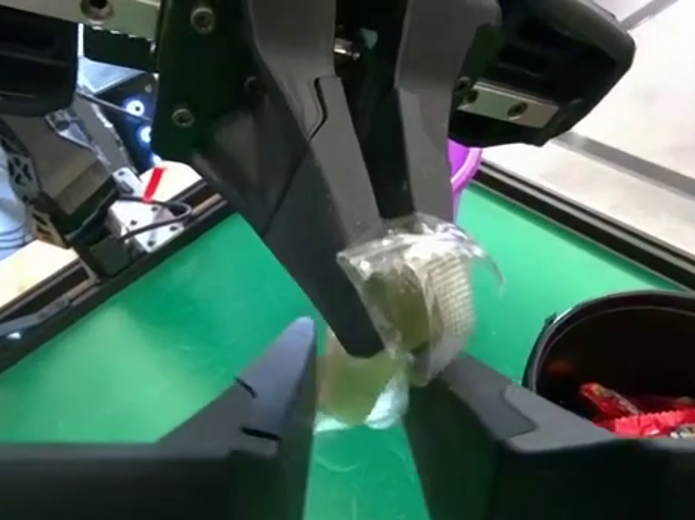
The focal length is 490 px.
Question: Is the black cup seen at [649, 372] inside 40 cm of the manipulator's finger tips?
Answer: Yes.

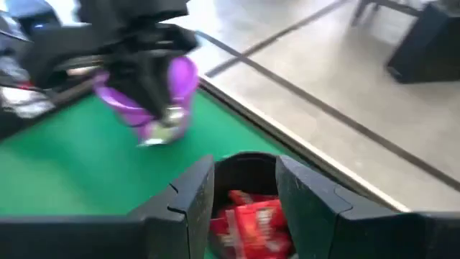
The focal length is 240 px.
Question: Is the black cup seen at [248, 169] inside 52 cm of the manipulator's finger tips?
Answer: Yes.

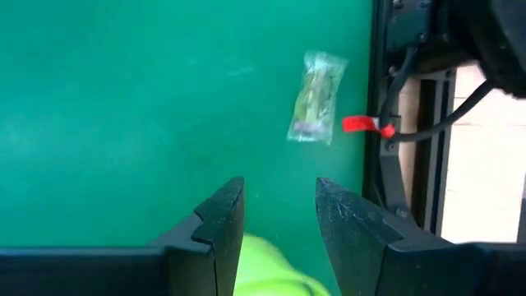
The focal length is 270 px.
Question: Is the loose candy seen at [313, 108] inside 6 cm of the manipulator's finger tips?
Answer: No.

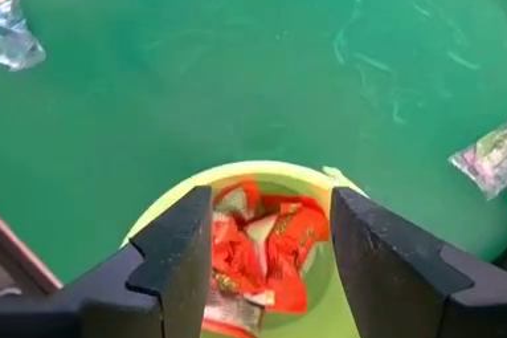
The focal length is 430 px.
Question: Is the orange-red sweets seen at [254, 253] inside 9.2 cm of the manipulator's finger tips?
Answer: No.

